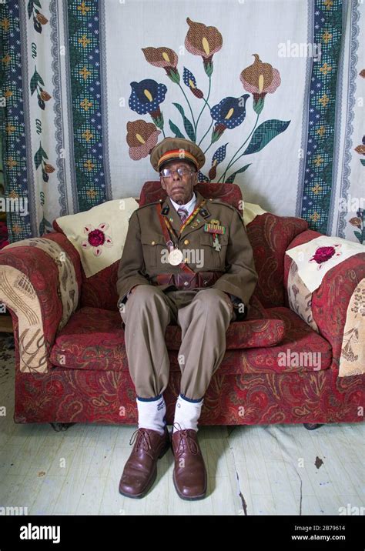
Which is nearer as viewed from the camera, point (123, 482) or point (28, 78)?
point (123, 482)

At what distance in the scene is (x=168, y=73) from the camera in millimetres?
2273

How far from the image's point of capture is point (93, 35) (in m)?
2.23

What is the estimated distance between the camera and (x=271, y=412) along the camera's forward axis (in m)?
1.67

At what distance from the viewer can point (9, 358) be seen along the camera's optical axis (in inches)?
92.8

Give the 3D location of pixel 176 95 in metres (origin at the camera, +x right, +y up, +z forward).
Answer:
(-0.03, 0.98, 2.30)

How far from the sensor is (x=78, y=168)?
7.80 ft

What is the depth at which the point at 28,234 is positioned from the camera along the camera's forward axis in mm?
2447

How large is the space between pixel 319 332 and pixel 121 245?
1049mm

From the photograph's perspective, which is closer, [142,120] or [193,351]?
[193,351]

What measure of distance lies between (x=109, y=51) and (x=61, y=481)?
2069 mm

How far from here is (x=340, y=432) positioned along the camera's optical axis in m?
1.74

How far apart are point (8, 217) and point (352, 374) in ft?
6.48

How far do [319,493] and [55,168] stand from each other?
6.66ft

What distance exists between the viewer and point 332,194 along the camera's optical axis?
2.41 meters

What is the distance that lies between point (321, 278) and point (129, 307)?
0.81 meters

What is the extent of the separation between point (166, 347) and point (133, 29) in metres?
1.71

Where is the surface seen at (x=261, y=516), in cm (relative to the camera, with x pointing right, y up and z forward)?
(25, -75, 131)

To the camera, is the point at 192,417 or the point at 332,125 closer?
the point at 192,417

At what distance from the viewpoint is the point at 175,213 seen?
194 centimetres

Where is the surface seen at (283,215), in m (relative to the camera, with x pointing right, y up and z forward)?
(0.59, 0.35, 2.45)
